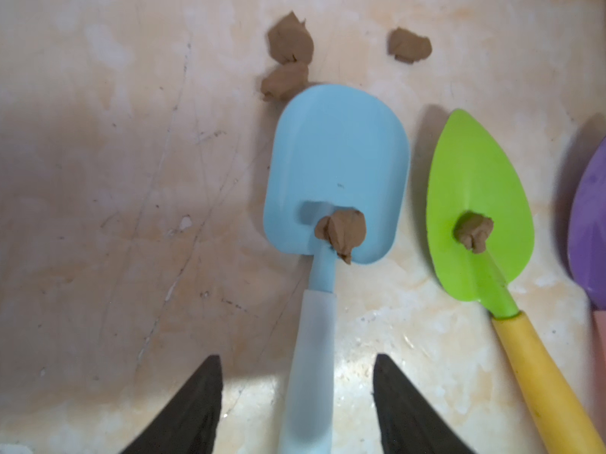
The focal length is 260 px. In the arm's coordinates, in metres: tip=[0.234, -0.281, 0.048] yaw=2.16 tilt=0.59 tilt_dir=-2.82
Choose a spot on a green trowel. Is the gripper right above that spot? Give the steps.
Green trowel: pixel (478, 204)
Spot straight below the gripper: (282, 333)
Offset right in the picture ≈ 0.117 m
Offset up in the picture ≈ 0.066 m
Picture right, in the arm's axes = (cos(yaw), sin(yaw)) = (cos(2.16), sin(2.16)) = (-0.556, 0.831)
Picture up, in the arm's axes = (-sin(yaw), cos(yaw)) = (-0.831, -0.556)
Move = offset right × picture right + offset up × picture up = 0.117 × (-0.556, 0.831) + 0.066 × (-0.831, -0.556) = (-0.120, 0.061) m
Target = tip + move = (0.234, -0.281) + (-0.120, 0.061) = (0.114, -0.220) m
Length of the move = √((-0.120)² + 0.061²) = 0.135 m
Lined up (within 0.02 m)? 0.135 ≥ 0.02, so no
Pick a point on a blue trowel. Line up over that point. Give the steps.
Blue trowel: pixel (336, 172)
Spot straight below the gripper: (282, 333)
Offset right in the picture ≈ 0.028 m
Offset up in the picture ≈ 0.080 m
Picture right, in the arm's axes = (cos(yaw), sin(yaw)) = (cos(2.16), sin(2.16)) = (-0.556, 0.831)
Picture up, in the arm's axes = (-sin(yaw), cos(yaw)) = (-0.831, -0.556)
Move = offset right × picture right + offset up × picture up = 0.028 × (-0.556, 0.831) + 0.080 × (-0.831, -0.556) = (-0.082, -0.021) m
Target = tip + move = (0.234, -0.281) + (-0.082, -0.021) = (0.152, -0.302) m
Length of the move = √((-0.082)² + (-0.021)²) = 0.085 m
Lined up before the move (within 0.02 m)? 0.085 ≥ 0.02, so no
